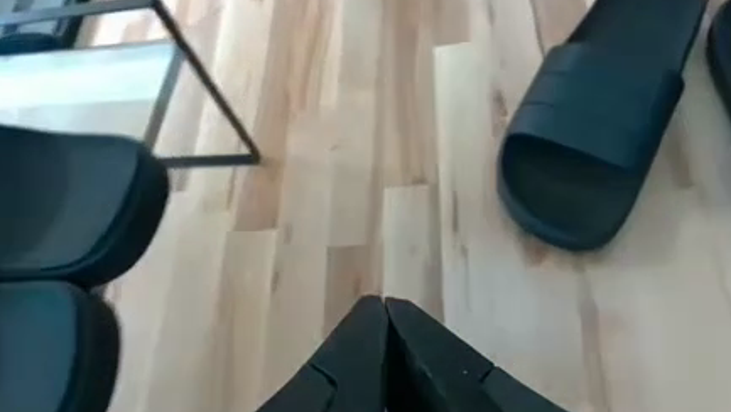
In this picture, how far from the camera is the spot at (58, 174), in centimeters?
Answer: In this image, the depth of the spot at (58, 174) is roughly 27.4 centimeters.
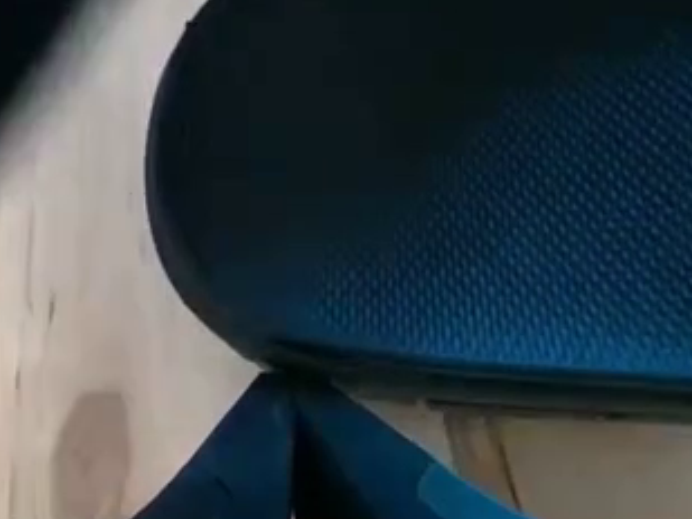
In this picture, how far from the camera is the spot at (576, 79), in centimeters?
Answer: In this image, the depth of the spot at (576, 79) is roughly 12.2 centimeters.
